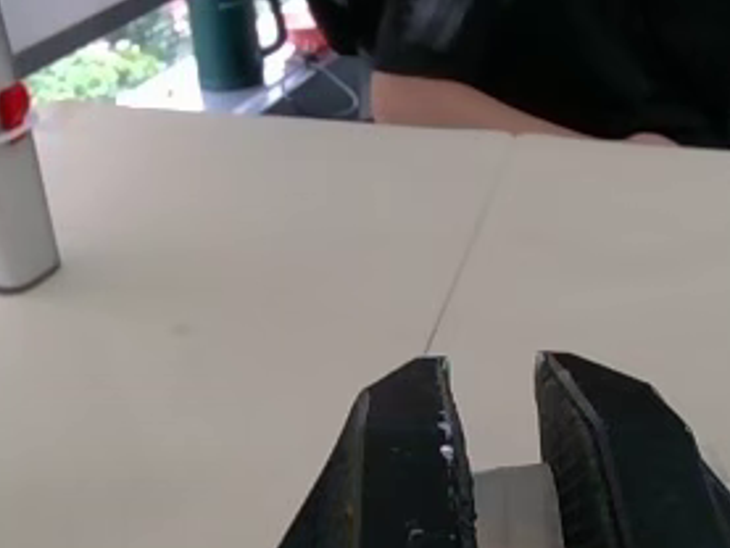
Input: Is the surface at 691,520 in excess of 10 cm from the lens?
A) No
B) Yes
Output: A)
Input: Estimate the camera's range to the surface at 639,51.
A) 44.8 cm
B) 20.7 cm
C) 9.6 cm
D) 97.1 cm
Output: D)
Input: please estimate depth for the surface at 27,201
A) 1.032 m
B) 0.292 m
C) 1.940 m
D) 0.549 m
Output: D)
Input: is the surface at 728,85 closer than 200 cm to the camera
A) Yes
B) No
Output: A)
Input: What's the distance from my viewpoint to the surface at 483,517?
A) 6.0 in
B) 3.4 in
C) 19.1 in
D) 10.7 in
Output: B)
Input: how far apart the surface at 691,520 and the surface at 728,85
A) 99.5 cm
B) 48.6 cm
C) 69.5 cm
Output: A)
